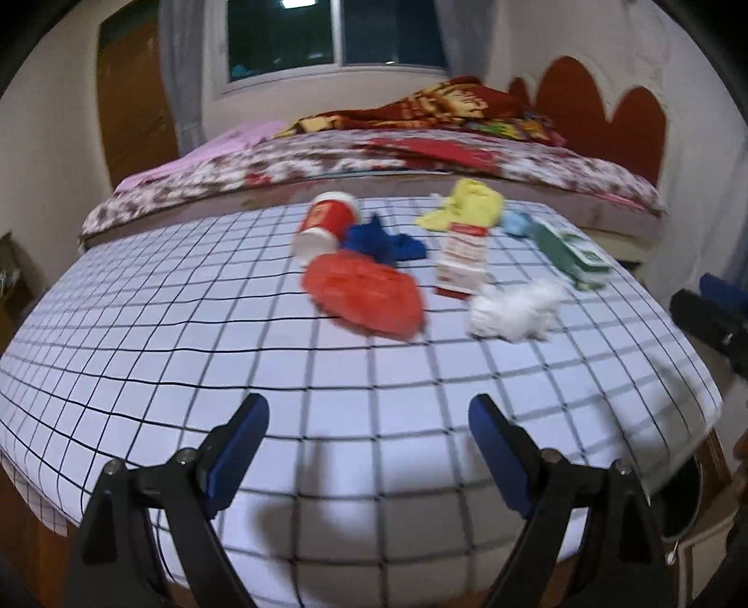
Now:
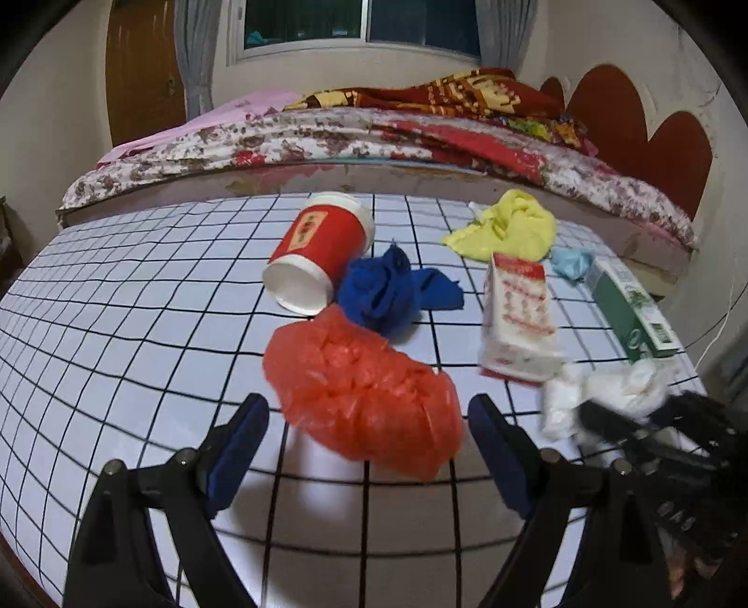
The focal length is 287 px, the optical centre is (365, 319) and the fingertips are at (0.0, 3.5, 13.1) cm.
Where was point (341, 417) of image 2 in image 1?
[350, 289]
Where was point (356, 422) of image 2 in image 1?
[359, 292]
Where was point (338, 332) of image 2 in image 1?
[345, 256]
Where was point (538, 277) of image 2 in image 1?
[486, 235]
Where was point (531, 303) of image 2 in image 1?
[471, 248]
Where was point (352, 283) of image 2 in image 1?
[351, 239]
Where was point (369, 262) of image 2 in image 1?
[361, 226]
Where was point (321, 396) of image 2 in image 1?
[339, 281]
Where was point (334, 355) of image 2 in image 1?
[344, 263]
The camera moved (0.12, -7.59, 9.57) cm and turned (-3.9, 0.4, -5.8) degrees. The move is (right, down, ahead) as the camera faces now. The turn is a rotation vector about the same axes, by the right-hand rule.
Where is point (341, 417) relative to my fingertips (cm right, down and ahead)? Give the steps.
Match in image 1: (350, 289)
Lens distortion: small
Without the rotation = (350, 289) rotated by (3.9, -0.4, 5.8) degrees = (352, 268)
Shift in y = 268 - 417 = -149 px
Pixels from centre = 268 - 319 = -51 px
Depth = (focal length * move down - pixels from centre * move ahead) / shift = (287 * (-7.59) - (-51) * 9.57) / (-149) = (-2178.33 - (-488.07)) / (-149) = -1690.26 / (-149) = 11.3 cm
Right of the camera ~ -1.0 cm
Down from the camera ~ 4.0 cm
From the fingertips = (right, down, depth) - fingertips = (-1.0, 4.0, 11.3) - (0.0, 3.5, 13.1) = (-1.0, 0.5, -1.8) cm
Would closing now pinch that exact spot? yes
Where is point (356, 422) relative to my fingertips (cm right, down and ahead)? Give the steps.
Match in image 1: (359, 292)
Lens distortion: small
Without the rotation = (359, 292) rotated by (3.9, -0.4, 5.8) degrees = (361, 272)
Shift in y = 272 - 422 = -150 px
Pixels from centre = 272 - 319 = -47 px
Depth = (focal length * move down - pixels from centre * move ahead) / shift = (287 * (-7.59) - (-47) * 9.57) / (-150) = (-2178.33 - (-449.79)) / (-150) = -1728.54 / (-150) = 11.5 cm
Right of the camera ~ -0.3 cm
Down from the camera ~ 4.3 cm
From the fingertips = (right, down, depth) - fingertips = (-0.3, 4.3, 11.5) - (0.0, 3.5, 13.1) = (-0.3, 0.8, -1.6) cm
Would closing now pinch that exact spot? yes
